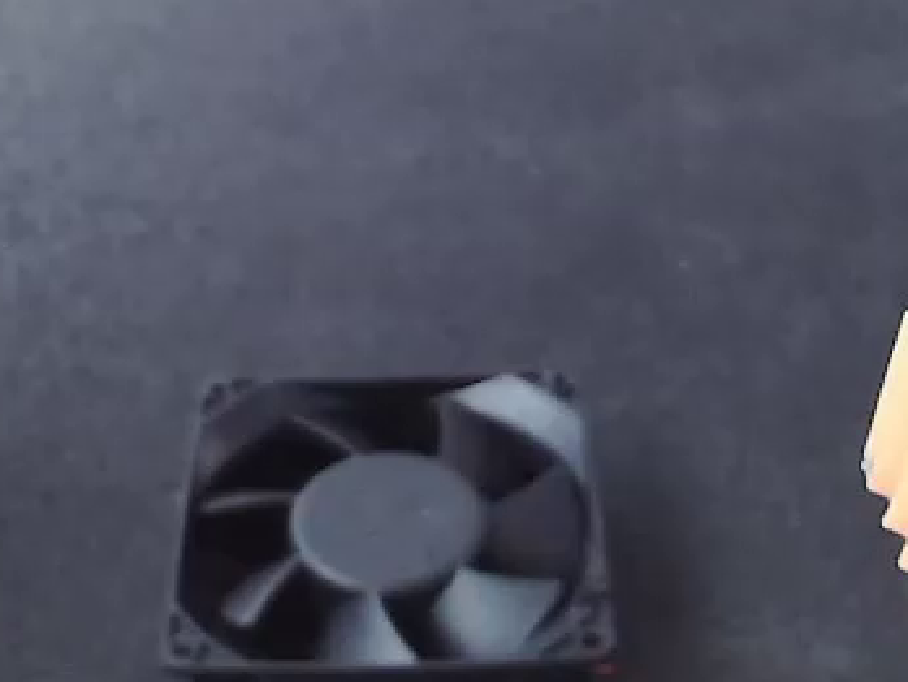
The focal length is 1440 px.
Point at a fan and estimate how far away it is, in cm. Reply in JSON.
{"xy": [394, 532], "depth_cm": 30.7}
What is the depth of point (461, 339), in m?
0.409
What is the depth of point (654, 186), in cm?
46.9
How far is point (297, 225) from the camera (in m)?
0.461
